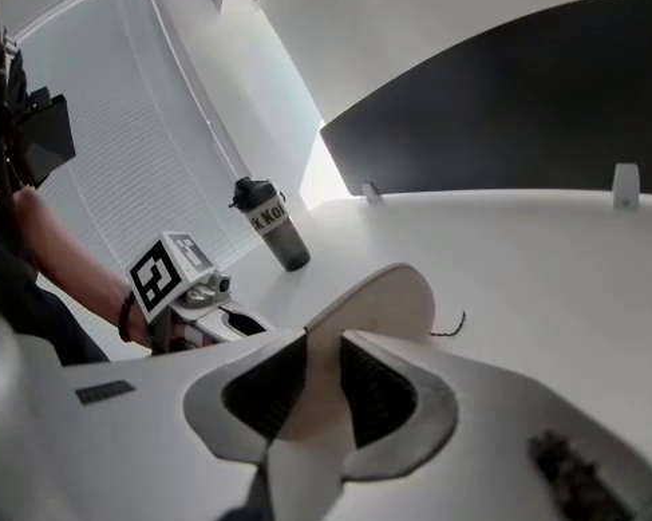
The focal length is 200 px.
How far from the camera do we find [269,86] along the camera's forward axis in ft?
1.990

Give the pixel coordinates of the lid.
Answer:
(372, 303)

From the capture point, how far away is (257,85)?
0.587 meters

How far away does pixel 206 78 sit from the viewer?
50.5 centimetres

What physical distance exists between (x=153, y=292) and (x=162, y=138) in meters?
0.727

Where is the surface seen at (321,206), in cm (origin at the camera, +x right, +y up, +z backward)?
(-1.6, 20.7, -76.4)

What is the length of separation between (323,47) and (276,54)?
0.275 metres

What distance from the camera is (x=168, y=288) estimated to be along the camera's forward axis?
6.05 inches

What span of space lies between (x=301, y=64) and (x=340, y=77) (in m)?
0.219

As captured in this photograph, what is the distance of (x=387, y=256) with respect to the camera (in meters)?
0.316

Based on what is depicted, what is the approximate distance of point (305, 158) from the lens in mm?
760

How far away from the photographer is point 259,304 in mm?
385

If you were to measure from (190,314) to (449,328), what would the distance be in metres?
0.239

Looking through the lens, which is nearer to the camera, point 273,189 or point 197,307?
point 197,307

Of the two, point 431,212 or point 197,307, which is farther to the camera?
point 431,212

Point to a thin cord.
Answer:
(450, 334)

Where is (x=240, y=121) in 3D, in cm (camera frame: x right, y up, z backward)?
(-32.8, 51.3, -61.4)

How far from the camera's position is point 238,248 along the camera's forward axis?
29.90 inches

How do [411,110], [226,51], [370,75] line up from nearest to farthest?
[411,110] < [370,75] < [226,51]
